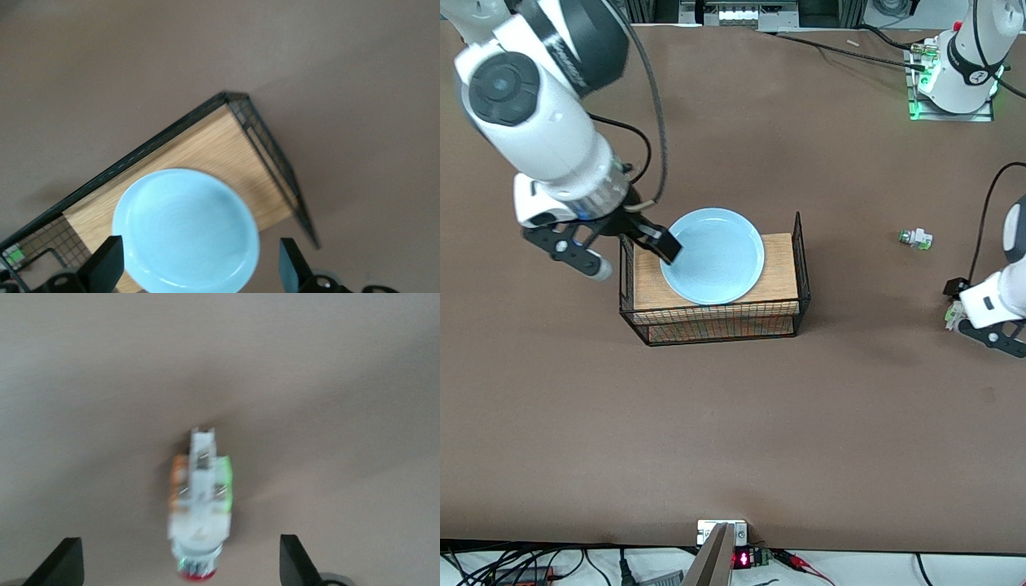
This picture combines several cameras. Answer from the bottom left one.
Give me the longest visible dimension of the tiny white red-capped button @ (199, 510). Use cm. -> 8
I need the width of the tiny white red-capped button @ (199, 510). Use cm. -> 3
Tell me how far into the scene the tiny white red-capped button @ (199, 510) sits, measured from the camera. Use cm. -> 17
